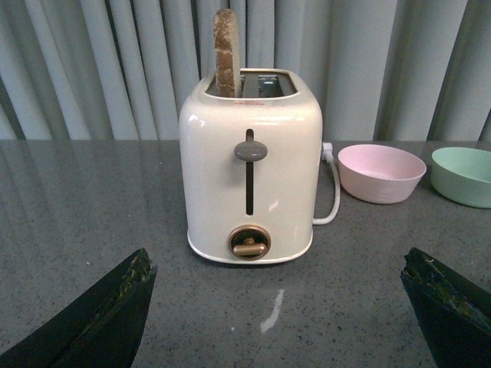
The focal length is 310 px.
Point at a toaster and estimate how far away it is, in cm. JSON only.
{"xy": [251, 147], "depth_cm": 22.0}
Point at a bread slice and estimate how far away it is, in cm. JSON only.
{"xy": [225, 30], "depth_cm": 28.1}
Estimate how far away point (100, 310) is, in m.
0.070
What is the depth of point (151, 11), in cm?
50.2
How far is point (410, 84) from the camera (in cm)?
57.2
